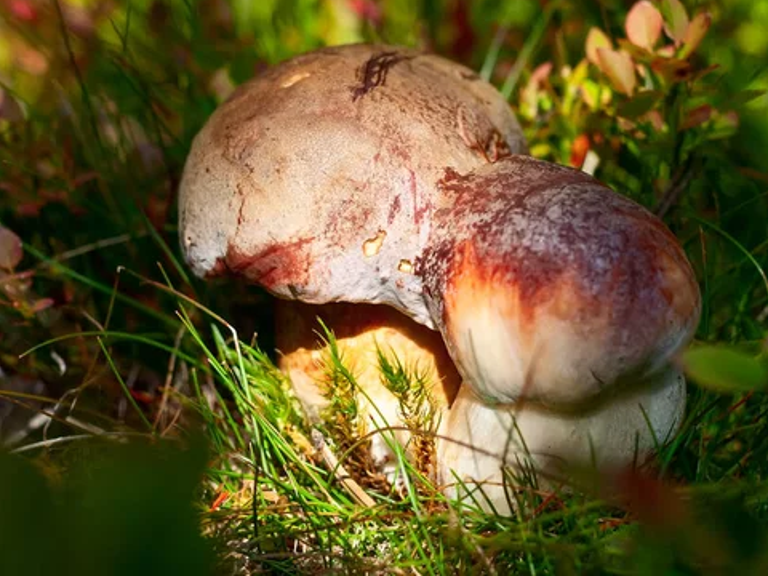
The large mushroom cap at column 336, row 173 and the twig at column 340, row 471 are ten centimetres apart.
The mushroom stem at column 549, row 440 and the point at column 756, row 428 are eight centimetres apart.
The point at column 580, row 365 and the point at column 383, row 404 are ten centimetres apart.
